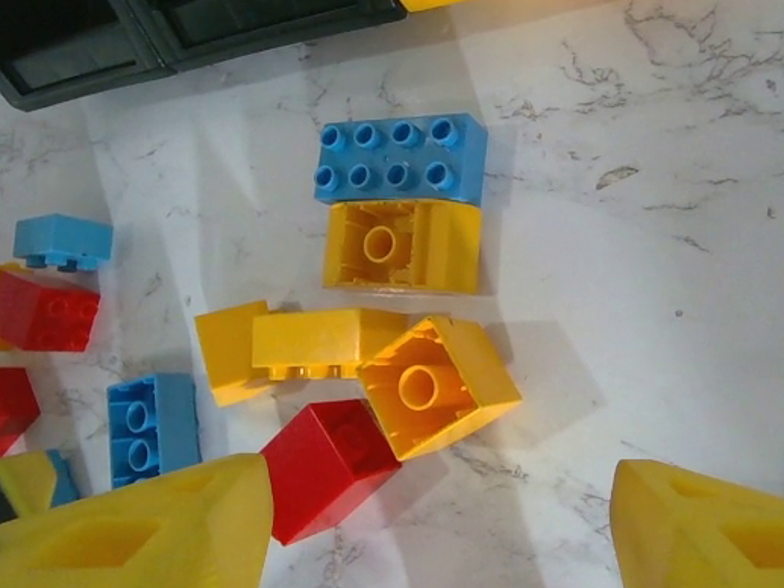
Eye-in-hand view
Question: tool tip to the red brick, distance please
In cm, please. Answer in JSON.
Answer: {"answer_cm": 11.4}

